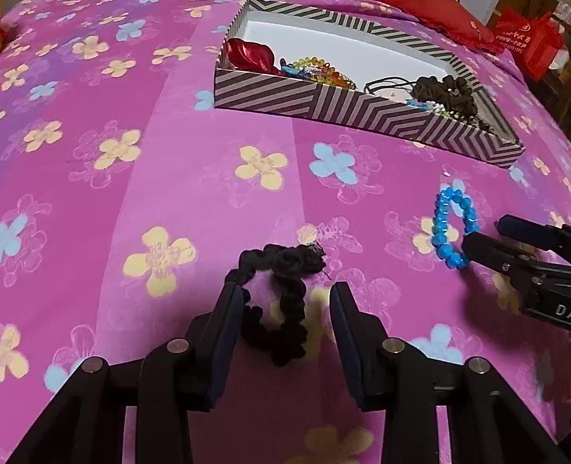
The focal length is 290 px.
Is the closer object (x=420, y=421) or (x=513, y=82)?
(x=420, y=421)

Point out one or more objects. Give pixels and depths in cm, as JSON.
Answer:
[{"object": "black fabric scrunchie", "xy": [285, 300], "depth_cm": 14.2}, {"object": "pink flowered bedspread", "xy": [106, 191], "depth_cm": 16.3}]

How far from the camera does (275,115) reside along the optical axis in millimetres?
224

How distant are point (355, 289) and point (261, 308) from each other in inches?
2.14

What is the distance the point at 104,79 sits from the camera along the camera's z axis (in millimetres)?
221

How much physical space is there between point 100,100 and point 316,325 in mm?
252

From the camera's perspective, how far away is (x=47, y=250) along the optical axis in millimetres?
134

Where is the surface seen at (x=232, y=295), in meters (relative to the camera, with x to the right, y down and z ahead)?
(-0.020, 0.024, 0.108)

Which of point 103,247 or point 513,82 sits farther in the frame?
point 513,82

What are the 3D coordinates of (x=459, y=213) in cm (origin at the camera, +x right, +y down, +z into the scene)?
(14.2, -1.3, 20.8)

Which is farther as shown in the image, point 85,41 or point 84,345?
point 85,41

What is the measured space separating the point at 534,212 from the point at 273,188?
0.952 ft

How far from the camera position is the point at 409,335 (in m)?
0.15

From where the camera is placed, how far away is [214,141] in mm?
198

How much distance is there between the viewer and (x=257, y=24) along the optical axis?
1.051 feet

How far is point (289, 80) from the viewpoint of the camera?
0.19 m

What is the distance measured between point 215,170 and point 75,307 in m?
0.12

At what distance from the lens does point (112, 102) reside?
0.673 ft
